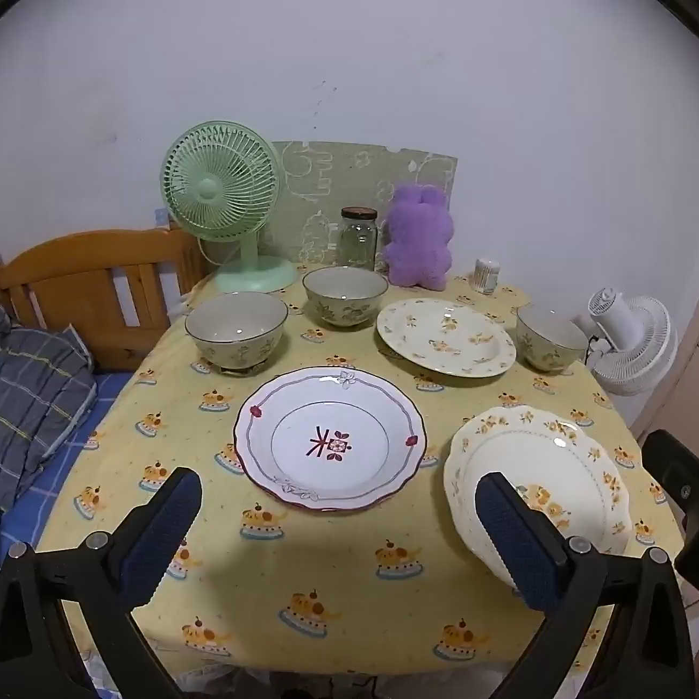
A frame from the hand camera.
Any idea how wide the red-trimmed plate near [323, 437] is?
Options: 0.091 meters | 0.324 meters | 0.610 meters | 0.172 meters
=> 0.172 meters
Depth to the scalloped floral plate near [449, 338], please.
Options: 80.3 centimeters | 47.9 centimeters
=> 47.9 centimeters
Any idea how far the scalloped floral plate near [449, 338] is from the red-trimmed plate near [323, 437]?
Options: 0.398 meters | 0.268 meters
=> 0.268 meters
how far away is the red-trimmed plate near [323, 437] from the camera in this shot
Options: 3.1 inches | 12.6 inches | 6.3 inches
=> 12.6 inches
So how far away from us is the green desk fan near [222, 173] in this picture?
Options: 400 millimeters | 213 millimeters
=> 400 millimeters
